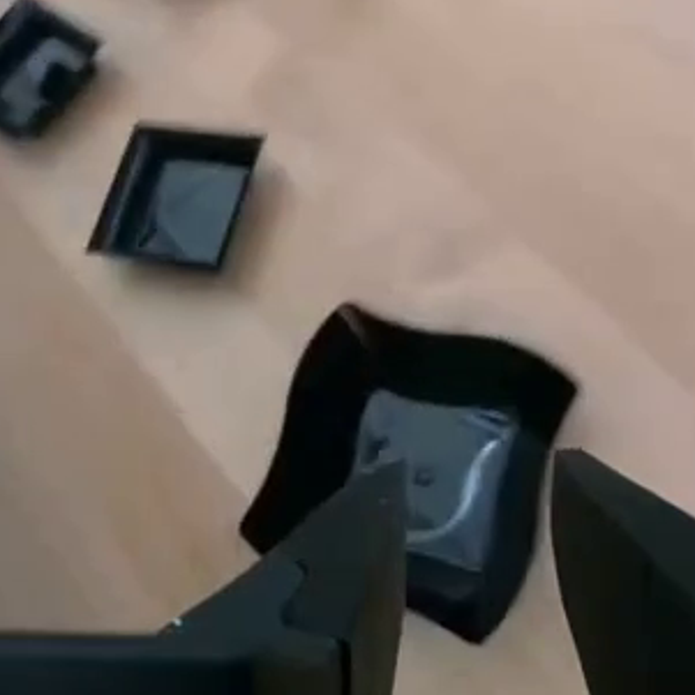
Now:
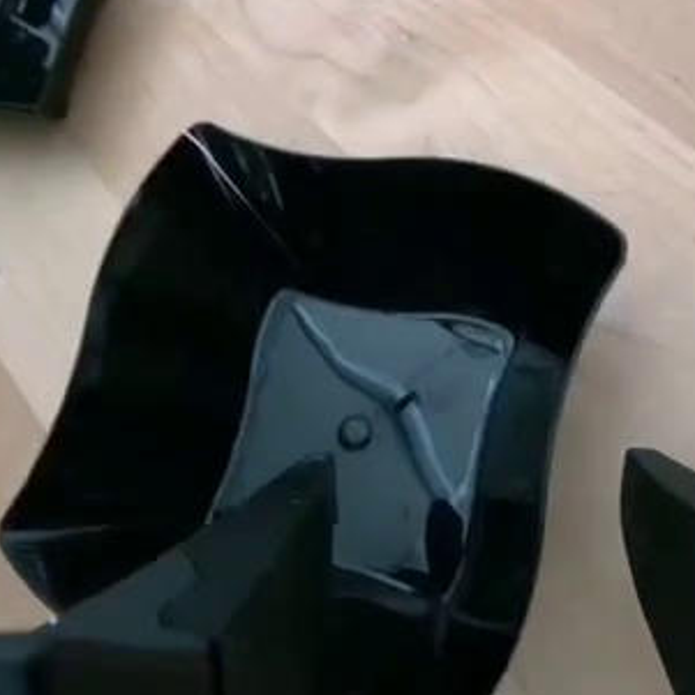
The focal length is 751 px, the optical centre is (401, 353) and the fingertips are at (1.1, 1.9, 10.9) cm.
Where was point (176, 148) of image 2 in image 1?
[331, 318]
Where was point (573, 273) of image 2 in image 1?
[552, 398]
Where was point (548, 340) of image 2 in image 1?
[536, 427]
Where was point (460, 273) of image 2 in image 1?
[486, 391]
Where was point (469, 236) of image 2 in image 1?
[497, 372]
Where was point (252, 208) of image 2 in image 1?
[371, 351]
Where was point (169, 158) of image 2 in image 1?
[327, 324]
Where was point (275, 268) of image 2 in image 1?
[376, 379]
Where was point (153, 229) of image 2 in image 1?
[322, 364]
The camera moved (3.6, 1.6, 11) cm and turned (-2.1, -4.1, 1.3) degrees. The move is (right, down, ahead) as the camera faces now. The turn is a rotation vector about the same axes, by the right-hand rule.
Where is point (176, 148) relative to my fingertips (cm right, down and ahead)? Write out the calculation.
In image 1: (331, 318)
Lens distortion: small
Without the rotation = (331, 318) rotated by (2.1, 4.1, -1.3) degrees = (384, 292)
Disparity in x = 384 - 176 = 208 px
Pixels from centre = 384 - 401 = -17 px
Depth = (focal length · move right - pixels from centre · move ahead) / disparity = (751 · 3.6 - (-17) · 11) / 208 = (2703.6 - (-187)) / 208 = 2890.6 / 208 = 13.9 cm
Right of the camera = (x - centre x) · depth / focal length = (176 - 401) · 13.9 / 751 = -4.2 cm
Down from the camera = (y - centre y) · depth / focal length = (148 - 353) · 13.9 / 751 = -3.8 cm
Offset = (right, down, depth) - fingertips = (-4.2, -3.8, 13.9) - (1.1, 1.9, 10.9) = (-5.3, -5.7, 3.0) cm
Between the fingers? no
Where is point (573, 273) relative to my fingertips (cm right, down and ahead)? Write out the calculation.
In image 1: (552, 398)
Lens distortion: small
Without the rotation = (552, 398) rotated by (2.1, 4.1, -1.3) degrees = (609, 367)
Disparity in y = 367 - 273 = 94 px
Pixels from centre = 367 - 353 = 14 px
Depth = (focal length · move down - pixels from centre · move ahead) / disparity = (751 · 1.6 - 14 · 11) / 94 = (1201.6 - 154) / 94 = 1047.6 / 94 = 11.1 cm
Right of the camera = (x - centre x) · depth / focal length = (573 - 401) · 11.1 / 751 = 2.5 cm
Down from the camera = (y - centre y) · depth / focal length = (273 - 353) · 11.1 / 751 = -1.2 cm
Offset = (right, down, depth) - fingertips = (2.5, -1.2, 11.1) - (1.1, 1.9, 10.9) = (1.4, -3.1, 0.2) cm
Between the fingers? no
